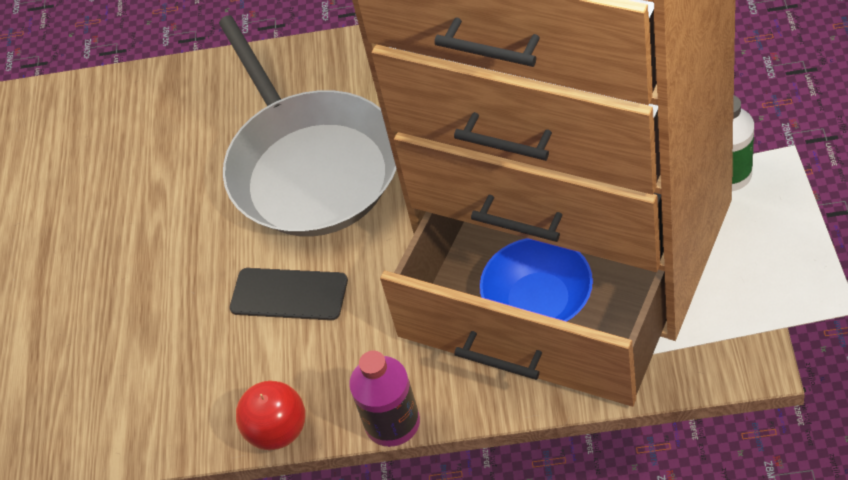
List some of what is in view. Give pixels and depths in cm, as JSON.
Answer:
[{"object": "bottle", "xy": [384, 399], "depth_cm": 172.6}, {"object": "bowl", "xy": [538, 279], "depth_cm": 189.1}]

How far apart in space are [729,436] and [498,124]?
3.781 ft

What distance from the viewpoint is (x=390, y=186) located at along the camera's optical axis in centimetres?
203.8

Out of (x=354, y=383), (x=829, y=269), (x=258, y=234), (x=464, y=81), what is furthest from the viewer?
(x=258, y=234)

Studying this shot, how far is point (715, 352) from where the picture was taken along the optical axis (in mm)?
1813

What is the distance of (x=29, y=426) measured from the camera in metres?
1.898

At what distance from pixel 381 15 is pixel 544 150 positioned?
215mm

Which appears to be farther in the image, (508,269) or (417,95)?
(508,269)

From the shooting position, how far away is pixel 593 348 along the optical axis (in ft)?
5.581

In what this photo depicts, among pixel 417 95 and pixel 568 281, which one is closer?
pixel 417 95

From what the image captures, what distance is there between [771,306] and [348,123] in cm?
63.3

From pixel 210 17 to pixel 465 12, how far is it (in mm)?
1966

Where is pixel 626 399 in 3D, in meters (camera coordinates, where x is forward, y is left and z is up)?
(1.764, -0.234, -0.184)

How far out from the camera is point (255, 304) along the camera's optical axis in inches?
76.62

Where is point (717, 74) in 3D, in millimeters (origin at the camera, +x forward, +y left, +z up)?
(1665, -320, 180)

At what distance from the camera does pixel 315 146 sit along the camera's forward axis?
209.4 centimetres

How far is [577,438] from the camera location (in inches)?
102.90

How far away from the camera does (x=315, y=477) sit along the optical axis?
2.645 meters
